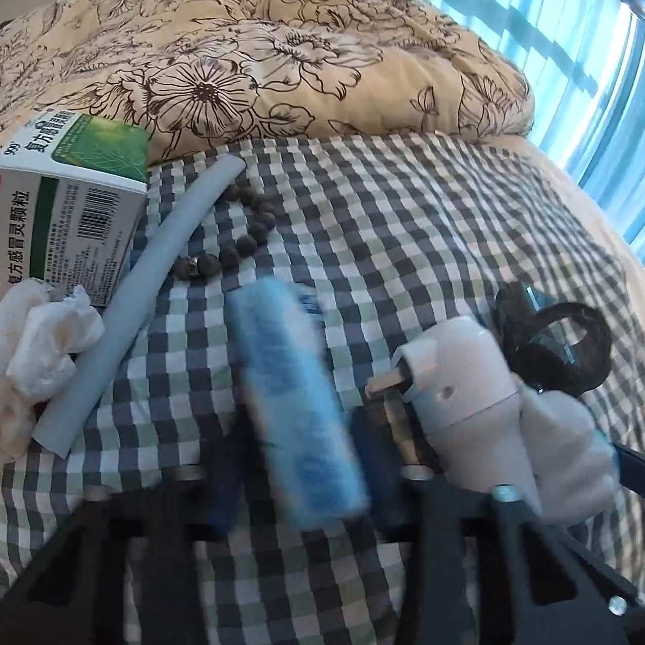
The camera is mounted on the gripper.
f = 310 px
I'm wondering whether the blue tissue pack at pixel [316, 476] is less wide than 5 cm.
Yes

